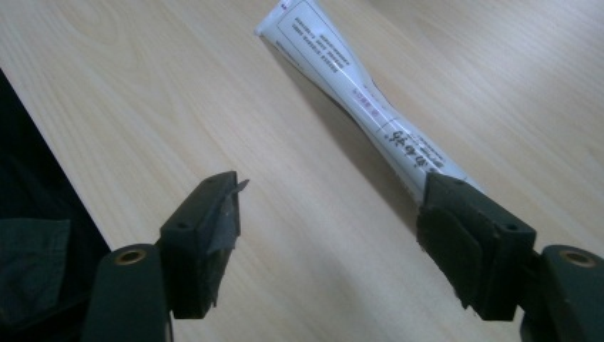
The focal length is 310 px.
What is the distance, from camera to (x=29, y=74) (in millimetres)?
194

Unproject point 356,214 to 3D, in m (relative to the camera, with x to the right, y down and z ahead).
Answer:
(0.031, 0.024, 0.171)

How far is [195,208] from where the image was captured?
0.244 feet

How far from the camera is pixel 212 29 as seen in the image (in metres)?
0.221

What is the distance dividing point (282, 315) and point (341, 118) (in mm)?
118

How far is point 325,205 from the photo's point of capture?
17.2 centimetres

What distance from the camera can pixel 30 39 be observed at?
0.206m

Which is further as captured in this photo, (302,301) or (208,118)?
(208,118)

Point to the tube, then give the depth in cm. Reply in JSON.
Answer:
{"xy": [356, 100], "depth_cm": 16.7}

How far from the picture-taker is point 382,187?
0.587 feet

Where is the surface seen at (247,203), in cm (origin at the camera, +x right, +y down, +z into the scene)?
(-3.0, 1.8, 16.9)

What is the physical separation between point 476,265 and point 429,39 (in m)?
0.209

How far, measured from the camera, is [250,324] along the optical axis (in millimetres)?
145

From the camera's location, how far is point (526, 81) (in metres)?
0.222

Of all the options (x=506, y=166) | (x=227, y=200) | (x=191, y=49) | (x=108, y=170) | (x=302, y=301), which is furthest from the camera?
(x=191, y=49)

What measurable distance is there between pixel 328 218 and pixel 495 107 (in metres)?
0.142

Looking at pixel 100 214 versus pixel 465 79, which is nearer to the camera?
pixel 100 214

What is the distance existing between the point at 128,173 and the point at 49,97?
0.250 ft
